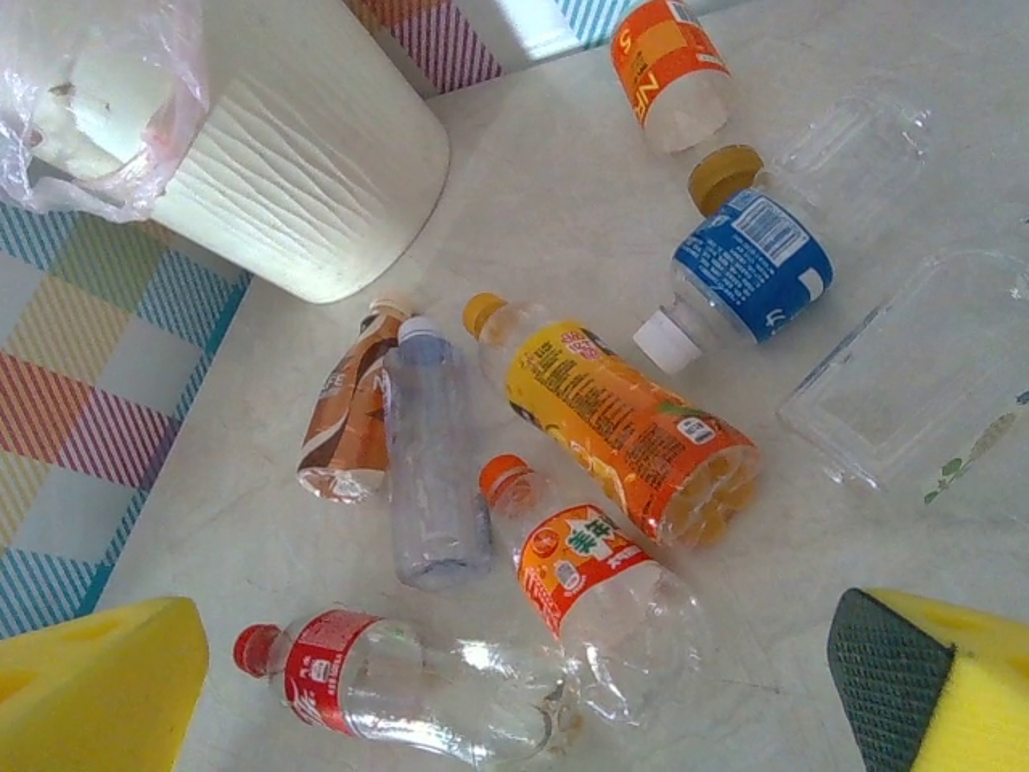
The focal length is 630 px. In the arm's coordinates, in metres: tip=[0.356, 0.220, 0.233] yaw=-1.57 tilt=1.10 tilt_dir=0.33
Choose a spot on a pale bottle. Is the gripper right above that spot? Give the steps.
Pale bottle: at (434, 467)
Going straight down, the gripper lands at: (818, 714)
Error right in the picture ≈ -0.169 m
Error up in the picture ≈ 0.135 m
Picture right, in the arm's axes = (cos(yaw), sin(yaw)) = (cos(-1.57), sin(-1.57)) = (0.001, -1.000)
Picture up, in the arm's axes = (-sin(yaw), cos(yaw)) = (1.000, 0.001)
Move = error right × picture right + error up × picture up = -0.169 × (0.001, -1.000) + 0.135 × (1.000, 0.001) = (0.135, 0.169) m
New position = tip + move = (0.356, 0.220) + (0.135, 0.169) = (0.491, 0.389) m
Distance to move = √(0.135² + 0.169²) = 0.216 m
Lined up (within 0.02 m)? 0.216 ≥ 0.02, so no
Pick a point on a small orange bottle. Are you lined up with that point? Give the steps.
Small orange bottle: at (595, 579)
Going straight down, the gripper lands at: (818, 714)
Error right in the picture ≈ -0.066 m
Error up in the picture ≈ 0.052 m
Picture right, in the arm's axes = (cos(yaw), sin(yaw)) = (cos(-1.57), sin(-1.57)) = (0.001, -1.000)
Picture up, in the arm's axes = (-sin(yaw), cos(yaw)) = (1.000, 0.001)
Move = error right × picture right + error up × picture up = -0.066 × (0.001, -1.000) + 0.052 × (1.000, 0.001) = (0.052, 0.066) m
New position = tip + move = (0.356, 0.220) + (0.052, 0.066) = (0.408, 0.286) m
Distance to move = √(0.052² + 0.066²) = 0.084 m
Lined up (within 0.02 m)? 0.084 ≥ 0.02, so no
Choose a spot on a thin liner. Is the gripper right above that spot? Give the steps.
Thin liner: at (97, 113)
Going straight down, the gripper lands at: (818, 714)
Error right in the picture ≈ -0.266 m
Error up in the picture ≈ 0.307 m
Picture right, in the arm's axes = (cos(yaw), sin(yaw)) = (cos(-1.57), sin(-1.57)) = (0.001, -1.000)
Picture up, in the arm's axes = (-sin(yaw), cos(yaw)) = (1.000, 0.001)
Move = error right × picture right + error up × picture up = -0.266 × (0.001, -1.000) + 0.307 × (1.000, 0.001) = (0.307, 0.266) m
New position = tip + move = (0.356, 0.220) + (0.307, 0.266) = (0.663, 0.486) m
Distance to move = √(0.307² + 0.266²) = 0.406 m
Lined up (within 0.02 m)? 0.406 ≥ 0.02, so no
